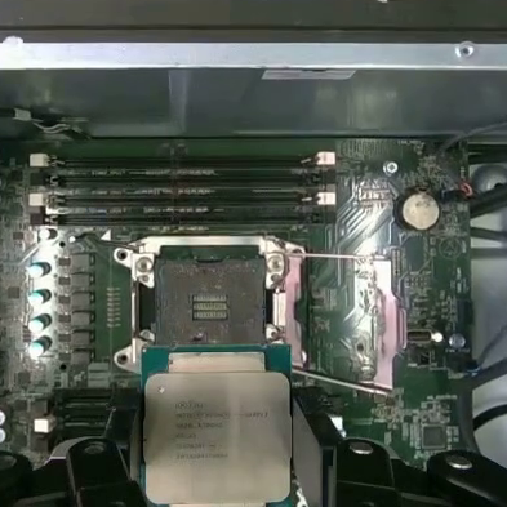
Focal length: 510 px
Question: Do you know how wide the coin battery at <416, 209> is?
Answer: 2.5 cm wide.

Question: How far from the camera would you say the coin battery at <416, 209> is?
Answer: 27.4 cm from the camera.

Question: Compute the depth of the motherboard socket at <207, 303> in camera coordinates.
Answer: 27.4 cm from the camera.

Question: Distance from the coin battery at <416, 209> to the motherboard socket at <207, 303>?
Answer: Looks like 12.3 cm.

